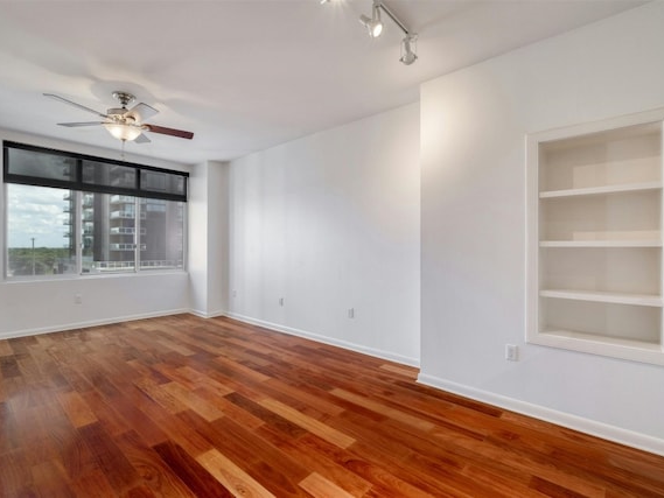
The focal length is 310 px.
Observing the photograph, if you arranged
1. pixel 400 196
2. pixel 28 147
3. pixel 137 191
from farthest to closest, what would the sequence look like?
pixel 137 191 → pixel 28 147 → pixel 400 196

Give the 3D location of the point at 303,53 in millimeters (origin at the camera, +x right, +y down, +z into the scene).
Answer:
(-211, -1519, 2443)

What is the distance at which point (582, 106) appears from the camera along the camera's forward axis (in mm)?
2087

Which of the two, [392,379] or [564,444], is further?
[392,379]

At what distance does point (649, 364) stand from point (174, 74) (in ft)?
13.4

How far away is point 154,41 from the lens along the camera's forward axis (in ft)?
7.70

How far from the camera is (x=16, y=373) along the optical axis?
10.5 ft

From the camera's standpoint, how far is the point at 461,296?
2.63m

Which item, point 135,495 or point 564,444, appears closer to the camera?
point 135,495

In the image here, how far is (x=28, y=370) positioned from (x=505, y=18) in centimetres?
516

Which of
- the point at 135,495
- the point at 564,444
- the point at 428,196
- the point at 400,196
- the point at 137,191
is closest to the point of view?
the point at 135,495

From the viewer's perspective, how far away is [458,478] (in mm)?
1683

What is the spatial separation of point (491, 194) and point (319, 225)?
2244 mm

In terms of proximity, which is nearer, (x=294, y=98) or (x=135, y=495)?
(x=135, y=495)

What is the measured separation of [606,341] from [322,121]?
11.2ft

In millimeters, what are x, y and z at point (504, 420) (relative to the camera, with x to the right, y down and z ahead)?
(1247, 1233, 2217)

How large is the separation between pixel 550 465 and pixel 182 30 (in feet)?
11.8

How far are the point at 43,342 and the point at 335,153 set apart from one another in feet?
14.7

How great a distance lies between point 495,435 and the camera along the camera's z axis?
2.05 meters

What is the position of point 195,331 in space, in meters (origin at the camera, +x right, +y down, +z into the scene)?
(-1.99, 1.22, 4.70)

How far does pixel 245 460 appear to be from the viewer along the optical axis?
1.87m

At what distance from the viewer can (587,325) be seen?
223 cm

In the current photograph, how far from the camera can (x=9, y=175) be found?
4.37 metres
